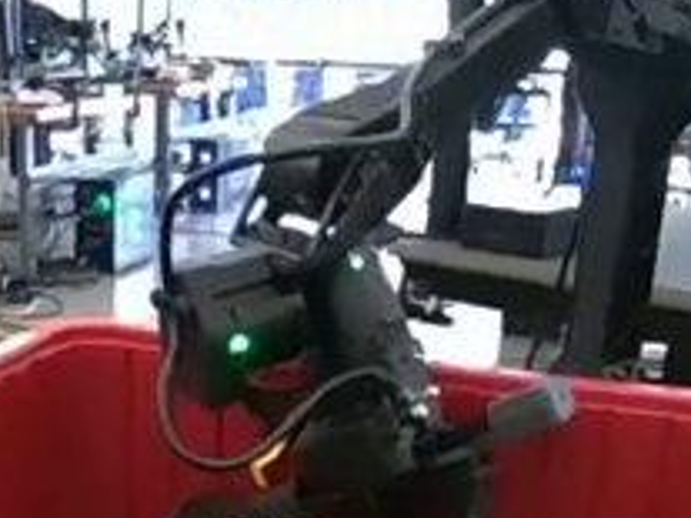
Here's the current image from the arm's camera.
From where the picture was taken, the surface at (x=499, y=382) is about 60 centimetres away.
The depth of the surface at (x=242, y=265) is 56 centimetres.
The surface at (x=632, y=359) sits 76 centimetres from the camera.
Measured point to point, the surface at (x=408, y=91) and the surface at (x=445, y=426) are 18 centimetres apart.
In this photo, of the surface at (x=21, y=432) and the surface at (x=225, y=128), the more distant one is the surface at (x=225, y=128).
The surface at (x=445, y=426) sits 58 centimetres from the camera.
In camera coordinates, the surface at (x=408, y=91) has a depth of 59 centimetres.
